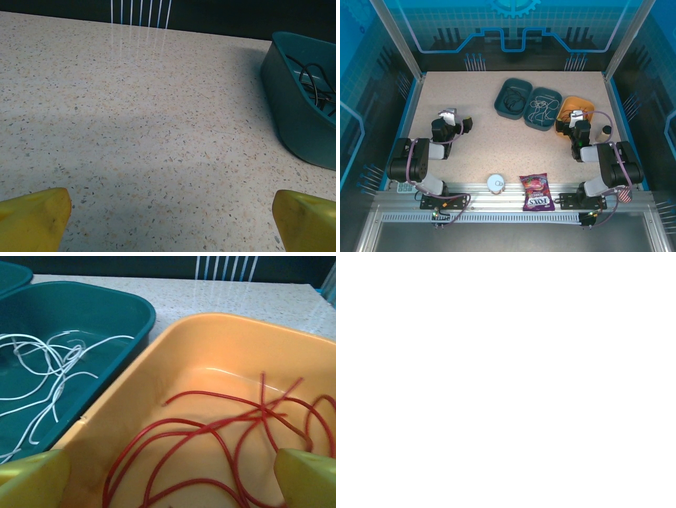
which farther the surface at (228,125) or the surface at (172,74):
surface at (172,74)
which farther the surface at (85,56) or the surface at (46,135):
surface at (85,56)
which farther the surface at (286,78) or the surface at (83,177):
surface at (286,78)
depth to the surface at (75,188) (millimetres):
168
